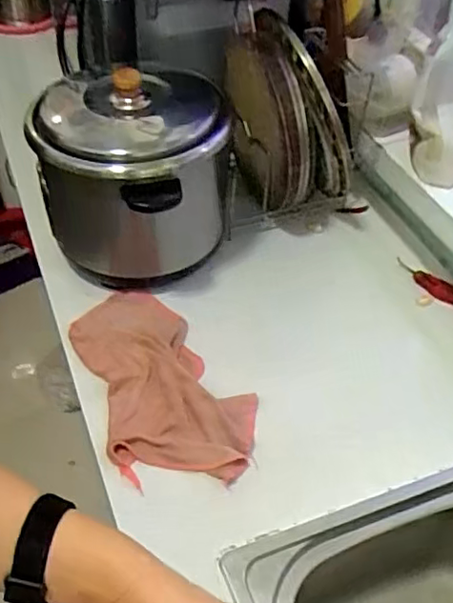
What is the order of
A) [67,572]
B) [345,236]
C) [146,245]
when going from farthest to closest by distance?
[345,236], [146,245], [67,572]

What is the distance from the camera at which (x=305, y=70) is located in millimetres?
841

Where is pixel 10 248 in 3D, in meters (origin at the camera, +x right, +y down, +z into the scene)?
(-0.675, -0.166, 1.893)

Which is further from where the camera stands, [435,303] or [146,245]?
[435,303]

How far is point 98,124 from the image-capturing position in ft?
2.758

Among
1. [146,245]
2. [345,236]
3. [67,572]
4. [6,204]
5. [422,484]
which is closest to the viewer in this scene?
[67,572]

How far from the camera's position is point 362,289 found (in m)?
0.944

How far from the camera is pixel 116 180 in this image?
0.744 m

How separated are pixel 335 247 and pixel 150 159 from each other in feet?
1.217

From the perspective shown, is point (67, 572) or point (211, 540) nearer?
point (67, 572)

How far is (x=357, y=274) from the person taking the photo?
3.125ft

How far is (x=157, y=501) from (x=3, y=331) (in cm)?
148.4

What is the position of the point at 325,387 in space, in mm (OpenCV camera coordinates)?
(148, 129, 911)

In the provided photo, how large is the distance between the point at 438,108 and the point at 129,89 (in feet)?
1.409

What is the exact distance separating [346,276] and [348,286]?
0.054ft

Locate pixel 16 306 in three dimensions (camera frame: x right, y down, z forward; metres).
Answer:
(-0.680, 0.016, 1.954)

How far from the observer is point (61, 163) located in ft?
2.501

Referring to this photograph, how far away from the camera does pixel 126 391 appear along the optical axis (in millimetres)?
767

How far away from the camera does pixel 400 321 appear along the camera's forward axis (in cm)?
92.1

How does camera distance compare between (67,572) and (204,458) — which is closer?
(67,572)

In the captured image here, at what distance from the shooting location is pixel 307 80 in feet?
2.803

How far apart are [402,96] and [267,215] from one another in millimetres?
278

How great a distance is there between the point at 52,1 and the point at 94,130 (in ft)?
2.292
